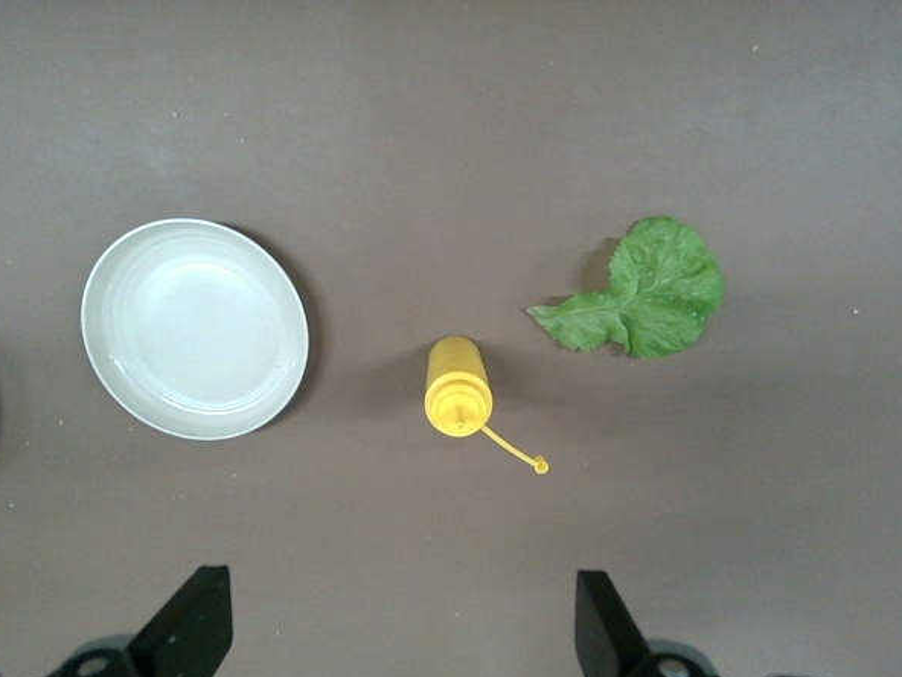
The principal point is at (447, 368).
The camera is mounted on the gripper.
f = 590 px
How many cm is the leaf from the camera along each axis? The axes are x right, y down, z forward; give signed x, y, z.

18.7, -6.0, 52.1

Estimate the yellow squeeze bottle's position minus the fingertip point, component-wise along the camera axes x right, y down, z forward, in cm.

1.9, -3.7, 23.5

